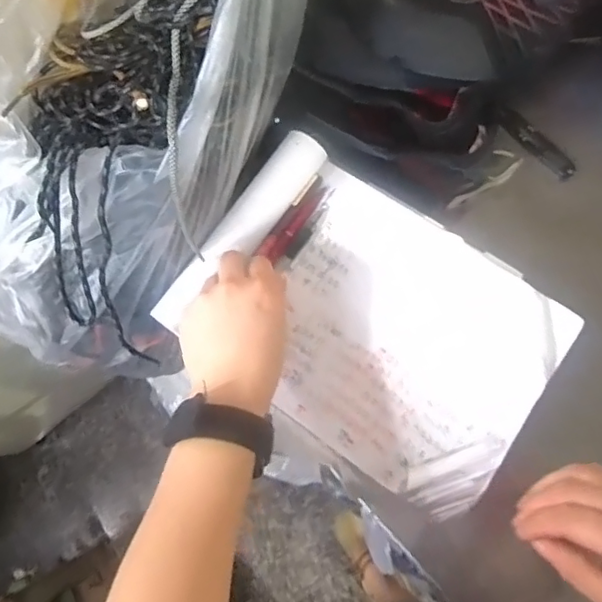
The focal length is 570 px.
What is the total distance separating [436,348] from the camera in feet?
1.492

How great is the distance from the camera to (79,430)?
1.284 meters

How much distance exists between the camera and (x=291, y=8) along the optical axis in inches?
14.82

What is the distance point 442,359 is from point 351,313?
0.080m

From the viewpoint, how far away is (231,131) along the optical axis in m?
0.380

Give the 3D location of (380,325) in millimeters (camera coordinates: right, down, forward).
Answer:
(64, 18, 462)

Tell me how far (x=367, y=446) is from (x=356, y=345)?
7.5 centimetres

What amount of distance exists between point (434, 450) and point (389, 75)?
30.0 centimetres

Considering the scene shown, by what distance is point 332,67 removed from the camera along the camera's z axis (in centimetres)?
46.6

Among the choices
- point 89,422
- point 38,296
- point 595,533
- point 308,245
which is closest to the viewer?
point 595,533

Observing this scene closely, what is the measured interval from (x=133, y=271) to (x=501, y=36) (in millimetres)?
351

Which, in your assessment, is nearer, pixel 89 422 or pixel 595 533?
pixel 595 533

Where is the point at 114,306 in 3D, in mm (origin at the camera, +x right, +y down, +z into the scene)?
(-137, 2, 428)

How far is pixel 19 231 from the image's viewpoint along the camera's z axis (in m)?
0.410

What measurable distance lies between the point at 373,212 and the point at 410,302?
0.083m

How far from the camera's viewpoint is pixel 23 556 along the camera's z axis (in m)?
1.269

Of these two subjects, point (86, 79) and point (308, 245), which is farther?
point (308, 245)

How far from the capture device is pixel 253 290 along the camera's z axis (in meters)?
0.380

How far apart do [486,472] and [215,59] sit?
33.6 centimetres

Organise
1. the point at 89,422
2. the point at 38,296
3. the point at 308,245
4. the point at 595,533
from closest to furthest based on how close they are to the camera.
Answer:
the point at 595,533
the point at 38,296
the point at 308,245
the point at 89,422

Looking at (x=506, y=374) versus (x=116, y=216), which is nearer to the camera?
(x=116, y=216)

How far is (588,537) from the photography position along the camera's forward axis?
13.88 inches

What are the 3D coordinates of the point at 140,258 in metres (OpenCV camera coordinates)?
(-0.114, -0.032, 0.409)
